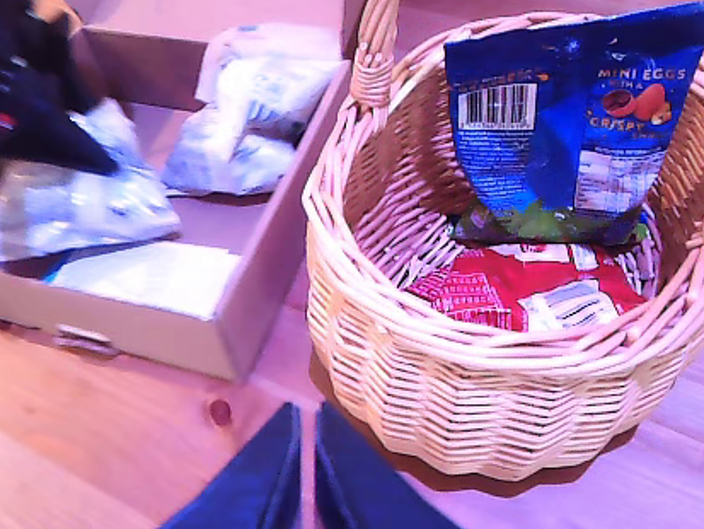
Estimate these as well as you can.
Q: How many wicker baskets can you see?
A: There is one wicker basket.
Q: Camera distance of the red packet at [505, 287]? Answer in a sentence.
A: The distance from the camera to the red packet at [505, 287] is 37.2 centimetres.
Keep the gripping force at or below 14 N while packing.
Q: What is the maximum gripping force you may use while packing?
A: 14 N
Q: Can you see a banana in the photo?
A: No
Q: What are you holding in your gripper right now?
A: Nothing
